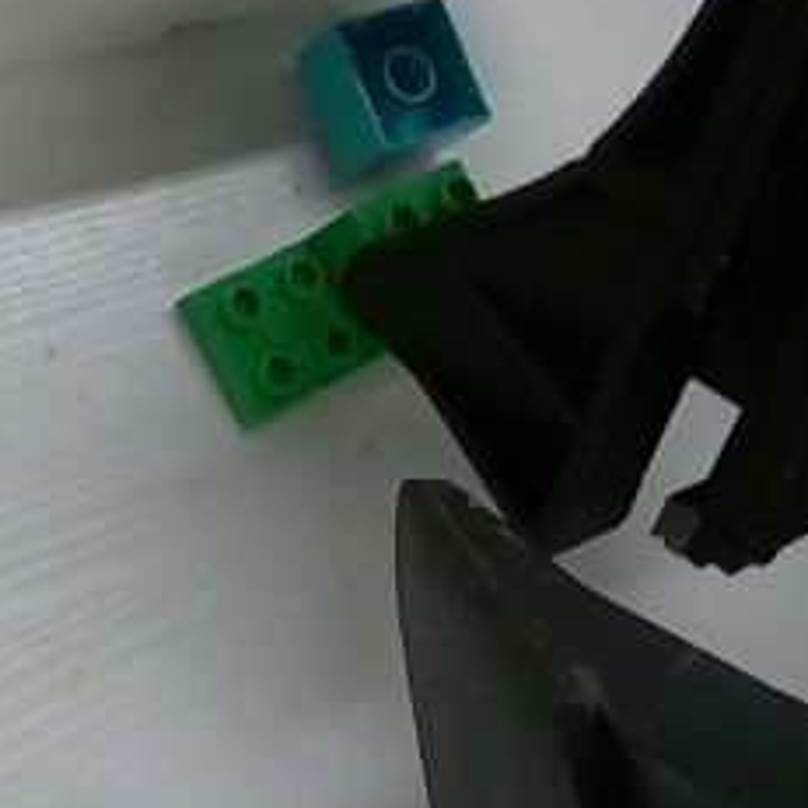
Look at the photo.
If I add a logo on one half, which half keeps it off the green lego seen at (274, 330), left or right?
Answer: right
If a crop mistakenly cut the green lego seen at (274, 330) out of the photo, which half was kept, right or left?
Answer: right
With y measured upward from the image's bottom edge, is the y of the cyan lego seen at (393, 78) greater than the y of the green lego seen at (274, 330)?
Answer: yes
If the picture were flipped upside down, would the cyan lego seen at (393, 78) be below the green lego seen at (274, 330)?
Answer: yes
